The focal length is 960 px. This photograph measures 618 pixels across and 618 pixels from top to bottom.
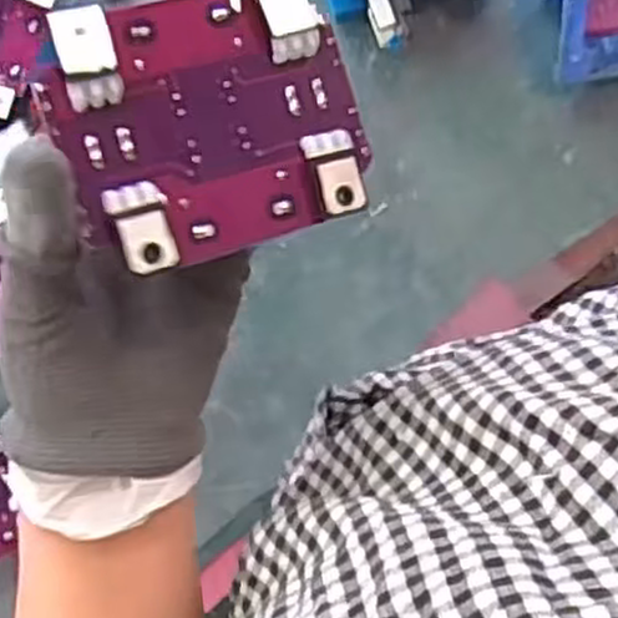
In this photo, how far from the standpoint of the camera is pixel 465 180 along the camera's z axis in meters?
0.555

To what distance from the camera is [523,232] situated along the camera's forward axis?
1.827 ft

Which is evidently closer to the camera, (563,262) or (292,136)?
(292,136)

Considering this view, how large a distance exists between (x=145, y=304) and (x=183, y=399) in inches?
1.39

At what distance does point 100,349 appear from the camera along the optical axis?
12.20 inches

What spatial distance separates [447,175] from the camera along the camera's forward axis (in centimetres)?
55.5

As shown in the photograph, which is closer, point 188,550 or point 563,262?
point 188,550

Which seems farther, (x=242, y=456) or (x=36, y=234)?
(x=242, y=456)

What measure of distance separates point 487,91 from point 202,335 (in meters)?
0.293

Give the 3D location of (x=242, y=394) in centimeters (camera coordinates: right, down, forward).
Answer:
(-3.9, 5.0, 55.9)

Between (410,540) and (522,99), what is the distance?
0.361 metres

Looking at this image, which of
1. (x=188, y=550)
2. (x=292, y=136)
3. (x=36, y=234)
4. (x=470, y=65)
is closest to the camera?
(x=36, y=234)

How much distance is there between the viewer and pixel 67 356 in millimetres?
303

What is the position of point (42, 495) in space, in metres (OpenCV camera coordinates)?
(-0.089, 0.062, 0.322)

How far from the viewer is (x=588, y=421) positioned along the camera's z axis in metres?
0.254

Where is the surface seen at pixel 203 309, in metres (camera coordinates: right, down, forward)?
(-0.037, 0.000, 0.334)

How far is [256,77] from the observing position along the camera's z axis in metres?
0.307

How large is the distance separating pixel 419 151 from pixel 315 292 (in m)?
0.101

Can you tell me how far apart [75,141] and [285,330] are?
288 mm

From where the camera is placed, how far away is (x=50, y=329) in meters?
0.298

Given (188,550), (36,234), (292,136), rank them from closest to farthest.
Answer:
(36,234)
(292,136)
(188,550)

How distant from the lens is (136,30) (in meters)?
0.292

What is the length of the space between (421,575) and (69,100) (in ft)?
0.550
